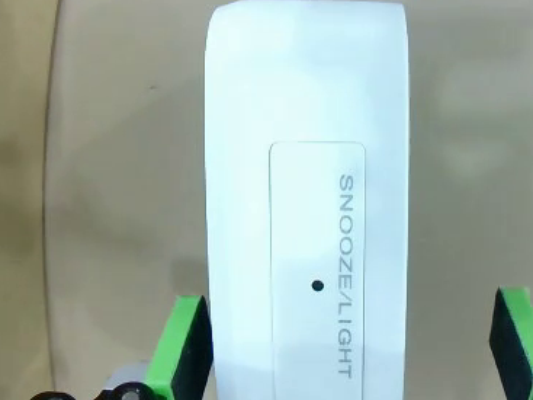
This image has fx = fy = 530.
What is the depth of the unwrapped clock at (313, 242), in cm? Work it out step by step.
True span ≈ 4.5 cm
Opposite edges: (208, 242), (407, 242)
Span in pixels = 407 − 208 = 199 px
Depth = focal length × true span / span in pixels = 530 × 4.5 / 199 = 12.0 cm
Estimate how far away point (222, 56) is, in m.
0.116
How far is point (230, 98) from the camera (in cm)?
11.6
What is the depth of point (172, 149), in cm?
19.2
